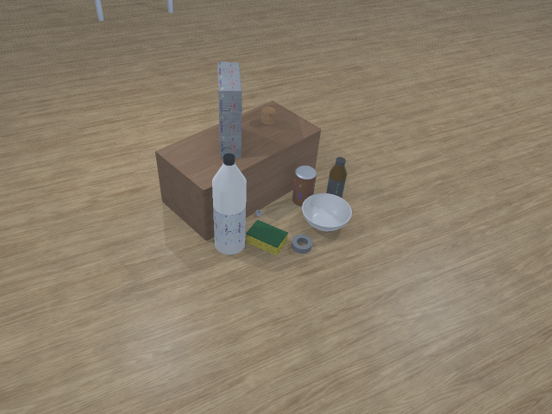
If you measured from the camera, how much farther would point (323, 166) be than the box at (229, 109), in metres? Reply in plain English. The depth of point (323, 166) minus the depth of the box at (229, 109) comes out to 0.43 meters.
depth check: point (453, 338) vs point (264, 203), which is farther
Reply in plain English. Of point (453, 338) and point (264, 203), the more distant from the viewpoint is point (264, 203).
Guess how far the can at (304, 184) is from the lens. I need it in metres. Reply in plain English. Measured from the camera, the can at (304, 184) is 1.43 meters away.
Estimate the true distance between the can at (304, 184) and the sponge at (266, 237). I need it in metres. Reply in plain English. In the real scene, the can at (304, 184) and the sponge at (266, 237) are separated by 0.21 meters, point to point.
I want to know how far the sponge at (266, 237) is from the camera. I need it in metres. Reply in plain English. From the lens, the sponge at (266, 237) is about 1.34 meters away.
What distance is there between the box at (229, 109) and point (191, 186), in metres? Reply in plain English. The 3D distance between the box at (229, 109) and point (191, 186) comes to 0.23 meters.
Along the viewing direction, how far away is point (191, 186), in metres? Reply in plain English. Relative to the camera, point (191, 186) sits at a depth of 1.28 meters.
